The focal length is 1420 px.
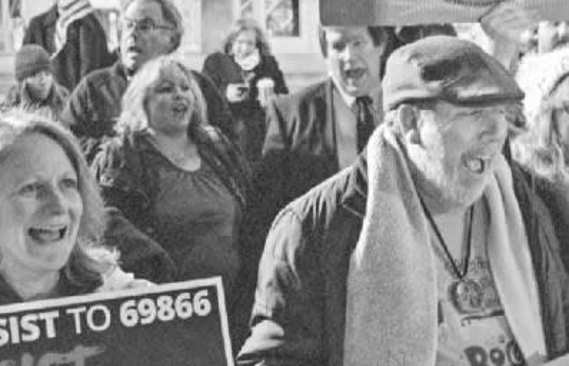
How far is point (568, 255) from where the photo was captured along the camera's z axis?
12.0ft

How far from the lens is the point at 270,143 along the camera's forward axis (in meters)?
5.58

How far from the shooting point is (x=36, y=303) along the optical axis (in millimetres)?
2897

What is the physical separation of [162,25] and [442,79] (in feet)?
14.0

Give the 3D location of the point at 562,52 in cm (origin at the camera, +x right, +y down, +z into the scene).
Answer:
(85, -40, 431)

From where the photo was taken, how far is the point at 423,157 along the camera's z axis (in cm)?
309

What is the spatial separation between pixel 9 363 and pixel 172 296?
356mm

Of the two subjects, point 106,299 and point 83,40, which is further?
point 83,40

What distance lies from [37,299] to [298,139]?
251cm

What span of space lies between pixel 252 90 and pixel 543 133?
5454 mm

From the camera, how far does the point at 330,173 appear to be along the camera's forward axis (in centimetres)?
543

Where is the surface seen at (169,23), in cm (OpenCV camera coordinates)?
(-57, -79, 715)

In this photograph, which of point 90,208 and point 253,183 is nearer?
point 90,208

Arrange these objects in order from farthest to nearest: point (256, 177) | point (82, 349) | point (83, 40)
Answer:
point (83, 40) → point (256, 177) → point (82, 349)

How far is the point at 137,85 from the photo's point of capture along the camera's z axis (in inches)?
233

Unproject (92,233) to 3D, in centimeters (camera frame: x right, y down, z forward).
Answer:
(-44, 12, 333)

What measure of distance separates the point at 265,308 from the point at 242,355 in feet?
0.43

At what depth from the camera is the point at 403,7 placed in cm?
355

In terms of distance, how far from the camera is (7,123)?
3212 millimetres

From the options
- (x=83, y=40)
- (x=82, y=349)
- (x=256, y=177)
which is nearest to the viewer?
(x=82, y=349)

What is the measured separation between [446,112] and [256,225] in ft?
8.24

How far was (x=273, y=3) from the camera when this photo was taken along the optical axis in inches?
822

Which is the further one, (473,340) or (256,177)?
(256,177)
